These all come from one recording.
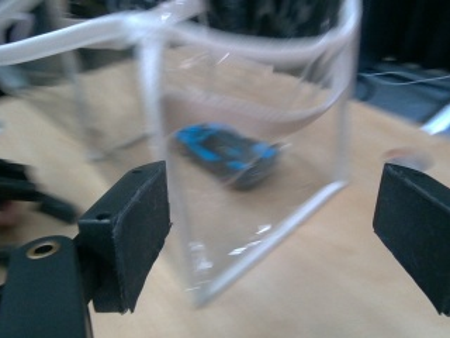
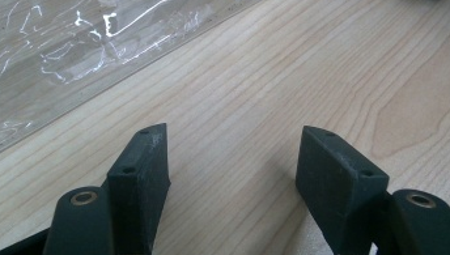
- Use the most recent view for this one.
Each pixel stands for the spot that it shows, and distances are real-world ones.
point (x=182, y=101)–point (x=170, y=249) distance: 6.3 cm.
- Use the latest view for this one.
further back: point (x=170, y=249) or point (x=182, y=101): Point (x=182, y=101).
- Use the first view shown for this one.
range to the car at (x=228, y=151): 39.8 cm.
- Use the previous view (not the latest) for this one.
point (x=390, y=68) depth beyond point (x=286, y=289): 180.8 cm.
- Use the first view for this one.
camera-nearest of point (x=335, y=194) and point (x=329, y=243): Point (x=329, y=243).
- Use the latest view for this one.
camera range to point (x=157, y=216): 8.2 cm.
